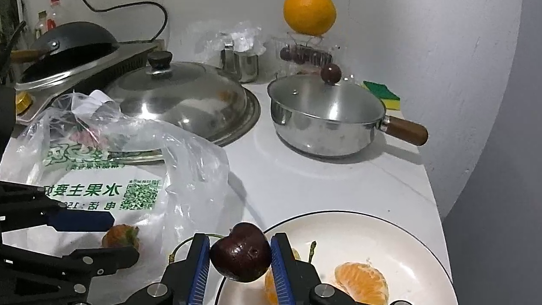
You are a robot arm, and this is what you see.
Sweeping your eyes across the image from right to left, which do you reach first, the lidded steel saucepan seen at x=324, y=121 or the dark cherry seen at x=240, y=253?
the lidded steel saucepan
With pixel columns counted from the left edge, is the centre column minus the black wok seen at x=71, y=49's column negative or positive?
positive
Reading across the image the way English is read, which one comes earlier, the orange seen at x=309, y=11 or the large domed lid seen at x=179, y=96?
the large domed lid
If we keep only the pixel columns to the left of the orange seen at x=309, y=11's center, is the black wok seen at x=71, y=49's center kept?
yes
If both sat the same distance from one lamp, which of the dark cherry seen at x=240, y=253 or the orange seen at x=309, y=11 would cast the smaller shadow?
the dark cherry
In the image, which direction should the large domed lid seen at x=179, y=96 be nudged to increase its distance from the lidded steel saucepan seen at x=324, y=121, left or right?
left
